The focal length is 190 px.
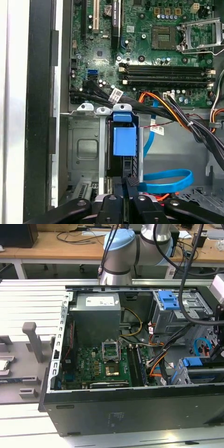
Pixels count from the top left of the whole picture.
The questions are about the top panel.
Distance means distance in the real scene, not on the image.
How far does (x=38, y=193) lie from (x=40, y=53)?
116 millimetres

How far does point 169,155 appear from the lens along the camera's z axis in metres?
0.331

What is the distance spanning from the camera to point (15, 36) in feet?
1.098

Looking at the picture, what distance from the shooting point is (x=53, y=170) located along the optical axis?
0.160 m

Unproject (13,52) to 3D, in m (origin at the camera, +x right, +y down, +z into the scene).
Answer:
(-0.177, -0.107, 0.333)

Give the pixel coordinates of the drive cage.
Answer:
(86, 148)

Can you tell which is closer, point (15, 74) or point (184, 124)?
point (184, 124)

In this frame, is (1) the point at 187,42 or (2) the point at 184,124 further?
(1) the point at 187,42

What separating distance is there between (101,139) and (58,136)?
4.0 centimetres

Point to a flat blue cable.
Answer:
(169, 187)

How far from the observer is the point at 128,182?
151mm

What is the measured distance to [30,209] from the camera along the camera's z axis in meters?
0.151

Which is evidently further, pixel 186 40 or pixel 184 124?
pixel 186 40

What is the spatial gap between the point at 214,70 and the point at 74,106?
0.238 meters

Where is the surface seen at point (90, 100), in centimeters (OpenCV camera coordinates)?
(-3.1, -1.7, 26.6)

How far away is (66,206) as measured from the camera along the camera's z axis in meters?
0.103

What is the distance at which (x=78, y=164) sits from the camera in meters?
0.322

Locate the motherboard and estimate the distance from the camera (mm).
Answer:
(151, 51), 320 mm

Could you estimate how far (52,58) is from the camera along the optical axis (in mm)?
161

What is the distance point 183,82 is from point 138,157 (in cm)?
16.2

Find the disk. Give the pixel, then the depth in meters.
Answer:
[123, 140], 0.173 meters
